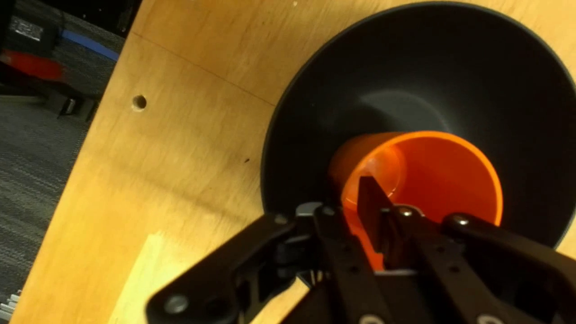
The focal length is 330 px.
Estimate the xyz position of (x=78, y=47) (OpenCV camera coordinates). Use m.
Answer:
(-0.582, -0.322, 0.912)

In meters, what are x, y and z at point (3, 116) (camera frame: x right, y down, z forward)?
(-0.830, -0.136, 0.959)

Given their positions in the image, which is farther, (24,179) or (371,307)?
(24,179)

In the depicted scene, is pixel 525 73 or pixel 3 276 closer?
pixel 525 73

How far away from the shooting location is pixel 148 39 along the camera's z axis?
21.7cm

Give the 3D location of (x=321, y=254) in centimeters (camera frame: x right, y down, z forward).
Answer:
(0.9, 2.7, 9.7)

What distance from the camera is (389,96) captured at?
21.4 cm

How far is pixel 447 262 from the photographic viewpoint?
0.091 metres

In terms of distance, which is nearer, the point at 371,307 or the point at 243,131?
the point at 371,307

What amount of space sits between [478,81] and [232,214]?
179mm

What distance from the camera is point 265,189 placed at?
6.73 inches

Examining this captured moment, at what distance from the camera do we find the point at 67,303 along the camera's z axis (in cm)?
25.3

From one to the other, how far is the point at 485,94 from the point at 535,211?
0.071 m

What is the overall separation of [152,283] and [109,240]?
46 mm

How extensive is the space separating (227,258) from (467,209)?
5.09 inches

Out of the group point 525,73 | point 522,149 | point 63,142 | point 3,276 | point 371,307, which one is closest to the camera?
point 371,307

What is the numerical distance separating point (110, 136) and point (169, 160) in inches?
1.72

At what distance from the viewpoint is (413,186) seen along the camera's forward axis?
21.2 centimetres

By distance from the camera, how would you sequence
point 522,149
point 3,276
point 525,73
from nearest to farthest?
point 525,73 → point 522,149 → point 3,276

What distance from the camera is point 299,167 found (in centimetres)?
20.8

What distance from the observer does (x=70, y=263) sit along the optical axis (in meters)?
0.247

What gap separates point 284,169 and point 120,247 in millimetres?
146

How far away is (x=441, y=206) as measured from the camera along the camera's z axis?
0.617ft
